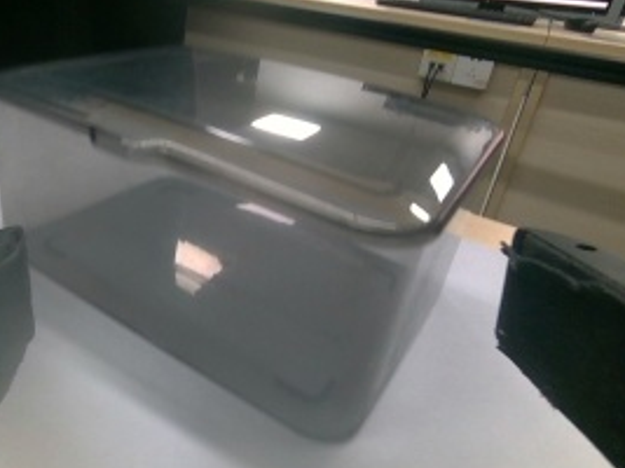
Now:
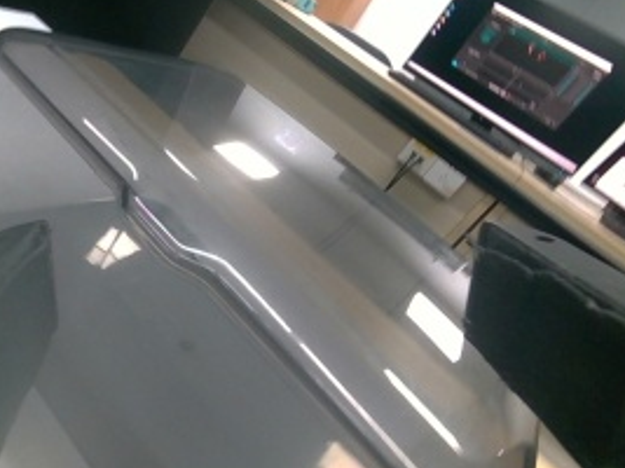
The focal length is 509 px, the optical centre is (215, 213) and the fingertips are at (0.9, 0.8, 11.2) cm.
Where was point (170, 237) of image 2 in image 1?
[125, 144]
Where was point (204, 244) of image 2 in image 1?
[152, 136]
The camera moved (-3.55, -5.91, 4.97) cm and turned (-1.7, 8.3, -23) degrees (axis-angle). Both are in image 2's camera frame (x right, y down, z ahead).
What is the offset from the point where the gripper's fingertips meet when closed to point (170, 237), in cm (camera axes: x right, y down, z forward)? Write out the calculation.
In image 1: (125, 144)
Lens distortion: small
With the camera's turn undone = (125, 144) rotated by (1.7, -8.3, 23) degrees = (87, 81)
Disparity in y = 81 - 237 = -156 px
Pixels from centre = 81 - 213 = -132 px
Depth = (focal length × move down - pixels from centre × move ahead) / disparity = (509 × (-5.91) - (-132) × 4.97) / (-156) = (-3008.19 - (-656.04)) / (-156) = -2352.15 / (-156) = 15.1 cm
Right of the camera = (x - centre x) × depth / focal length = (170 - 215) × 15.1 / 509 = -1.3 cm
Down from the camera = (y - centre y) × depth / focal length = (237 - 213) × 15.1 / 509 = 0.7 cm
From the fingertips = (right, down, depth) - fingertips = (-1.3, 0.7, 15.1) - (0.9, 0.8, 11.2) = (-2.2, -0.1, 3.9) cm
Between the fingers? no
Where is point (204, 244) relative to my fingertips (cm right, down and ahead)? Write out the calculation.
In image 1: (152, 136)
Lens distortion: small
With the camera's turn undone = (152, 136) rotated by (1.7, -8.3, 23) degrees = (116, 85)
Disparity in y = 85 - 244 = -159 px
Pixels from centre = 85 - 213 = -128 px
Depth = (focal length × move down - pixels from centre × move ahead) / disparity = (509 × (-5.91) - (-128) × 4.97) / (-159) = (-3008.19 - (-636.16)) / (-159) = -2372.03 / (-159) = 14.9 cm
Right of the camera = (x - centre x) × depth / focal length = (204 - 215) × 14.9 / 509 = -0.3 cm
Down from the camera = (y - centre y) × depth / focal length = (244 - 213) × 14.9 / 509 = 0.9 cm
From the fingertips = (right, down, depth) - fingertips = (-0.3, 0.9, 14.9) - (0.9, 0.8, 11.2) = (-1.2, 0.1, 3.7) cm
Between the fingers? no
